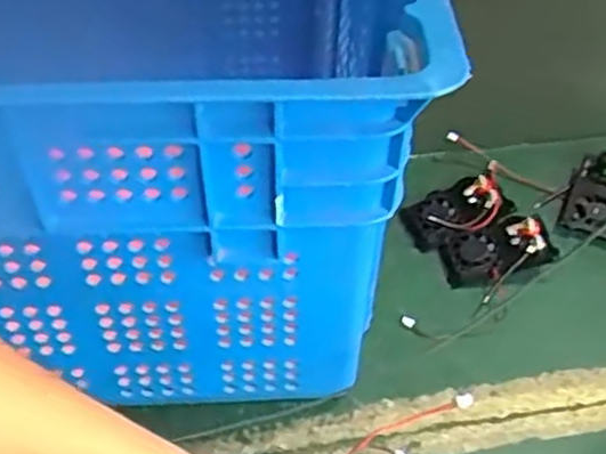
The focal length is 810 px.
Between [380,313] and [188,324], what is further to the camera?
[380,313]

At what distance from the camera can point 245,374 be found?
0.582 meters

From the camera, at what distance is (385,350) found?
0.651 meters

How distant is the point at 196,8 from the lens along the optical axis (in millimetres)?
781

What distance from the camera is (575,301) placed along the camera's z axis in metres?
0.710

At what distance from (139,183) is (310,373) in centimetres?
22.5

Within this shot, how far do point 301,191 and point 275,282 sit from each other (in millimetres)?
89

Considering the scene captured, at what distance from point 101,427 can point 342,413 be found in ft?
0.972

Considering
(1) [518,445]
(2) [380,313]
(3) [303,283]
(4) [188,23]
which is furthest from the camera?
(4) [188,23]

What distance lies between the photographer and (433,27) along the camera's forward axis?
1.388ft

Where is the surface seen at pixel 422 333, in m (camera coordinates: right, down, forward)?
(0.097, 0.087, 0.660)

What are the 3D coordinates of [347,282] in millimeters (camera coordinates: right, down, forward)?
(28, 35, 508)

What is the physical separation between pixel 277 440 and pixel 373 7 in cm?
31.3

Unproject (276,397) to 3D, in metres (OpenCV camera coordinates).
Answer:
(-0.020, 0.127, 0.606)

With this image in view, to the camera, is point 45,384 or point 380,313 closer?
point 45,384

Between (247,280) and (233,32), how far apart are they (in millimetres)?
382

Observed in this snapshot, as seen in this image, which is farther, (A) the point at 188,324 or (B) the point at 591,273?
(B) the point at 591,273

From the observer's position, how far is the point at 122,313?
0.516 metres

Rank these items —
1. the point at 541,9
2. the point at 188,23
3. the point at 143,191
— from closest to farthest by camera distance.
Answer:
the point at 143,191
the point at 188,23
the point at 541,9

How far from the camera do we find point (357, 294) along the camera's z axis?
523mm

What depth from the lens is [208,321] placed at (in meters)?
0.528

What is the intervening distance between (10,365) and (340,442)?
30.7 cm

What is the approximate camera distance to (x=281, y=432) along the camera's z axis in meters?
0.602
